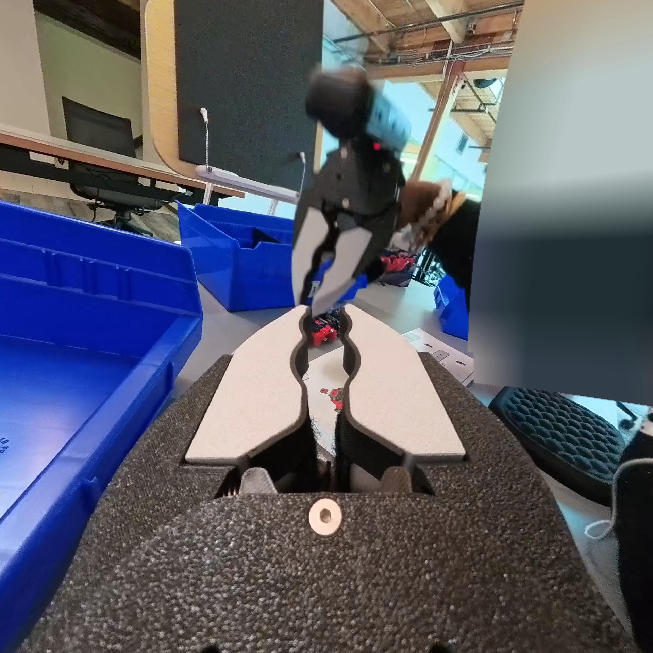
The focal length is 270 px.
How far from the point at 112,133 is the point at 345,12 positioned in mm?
3645

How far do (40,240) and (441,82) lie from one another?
603.7 cm

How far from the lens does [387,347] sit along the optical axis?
0.097m

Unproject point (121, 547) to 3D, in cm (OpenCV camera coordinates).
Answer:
(-3.7, 4.0, 5.0)

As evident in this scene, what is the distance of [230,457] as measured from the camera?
0.064 m

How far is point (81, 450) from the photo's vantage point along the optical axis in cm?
11.3

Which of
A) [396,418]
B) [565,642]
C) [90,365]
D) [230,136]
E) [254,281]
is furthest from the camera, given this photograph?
[230,136]

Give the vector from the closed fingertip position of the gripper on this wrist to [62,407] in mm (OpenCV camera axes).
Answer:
(-170, 61, 33)

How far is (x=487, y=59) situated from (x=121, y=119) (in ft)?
14.048

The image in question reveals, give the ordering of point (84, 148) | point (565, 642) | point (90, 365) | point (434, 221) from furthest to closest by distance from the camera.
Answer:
1. point (84, 148)
2. point (434, 221)
3. point (90, 365)
4. point (565, 642)

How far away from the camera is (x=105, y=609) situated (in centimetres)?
4.0

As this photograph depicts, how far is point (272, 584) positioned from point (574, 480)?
321 millimetres

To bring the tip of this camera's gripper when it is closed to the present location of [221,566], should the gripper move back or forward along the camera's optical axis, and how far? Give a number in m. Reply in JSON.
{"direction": "back", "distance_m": 0.100}

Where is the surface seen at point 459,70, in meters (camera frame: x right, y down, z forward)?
(1.804, -3.453, 3.702)

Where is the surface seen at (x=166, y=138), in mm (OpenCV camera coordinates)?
(-250, -293, 428)

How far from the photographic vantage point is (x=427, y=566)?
0.044m

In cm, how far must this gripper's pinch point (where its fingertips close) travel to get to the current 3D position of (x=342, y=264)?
11.2

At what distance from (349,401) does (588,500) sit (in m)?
0.306

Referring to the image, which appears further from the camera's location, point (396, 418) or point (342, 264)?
point (342, 264)

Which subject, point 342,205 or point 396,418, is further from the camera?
point 342,205

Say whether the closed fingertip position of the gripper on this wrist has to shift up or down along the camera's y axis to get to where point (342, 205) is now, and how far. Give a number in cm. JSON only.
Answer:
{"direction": "up", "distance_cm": 9.7}

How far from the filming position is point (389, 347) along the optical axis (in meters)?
0.097

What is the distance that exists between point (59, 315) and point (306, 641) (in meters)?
0.271

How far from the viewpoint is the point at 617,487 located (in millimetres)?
210

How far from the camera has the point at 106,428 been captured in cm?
12.4

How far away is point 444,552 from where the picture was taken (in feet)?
0.148

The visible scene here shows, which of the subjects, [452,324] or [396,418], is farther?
[452,324]
